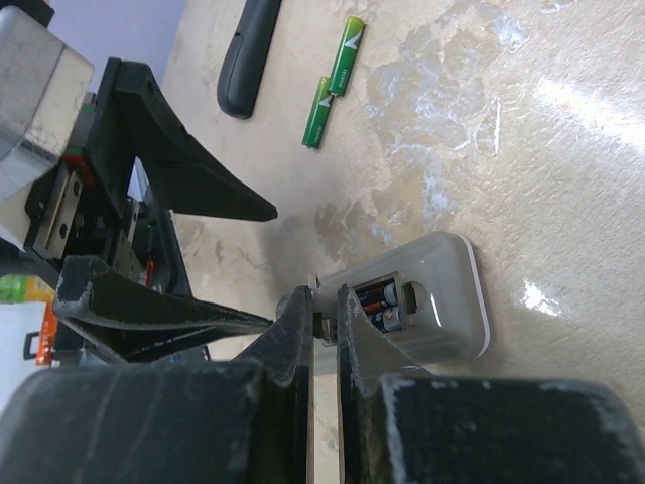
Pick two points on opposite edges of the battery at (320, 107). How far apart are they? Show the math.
Actual size: about 4.1 cm
Edge pixels: (310, 146), (329, 79)
Size in the image = sqrt((329 - 310)^2 + (146 - 79)^2) = 70 px
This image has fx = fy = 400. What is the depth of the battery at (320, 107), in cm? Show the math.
Distance = focal length * actual size / size in the image = 400 * 4.1 / 70 = 23.4 cm
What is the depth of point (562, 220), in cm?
13.2
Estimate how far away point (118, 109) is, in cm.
18.2
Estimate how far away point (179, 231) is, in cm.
45.9
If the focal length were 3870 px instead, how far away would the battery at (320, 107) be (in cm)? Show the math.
Distance = focal length * actual size / size in the image = 3870 * 4.1 / 70 = 226.7 cm
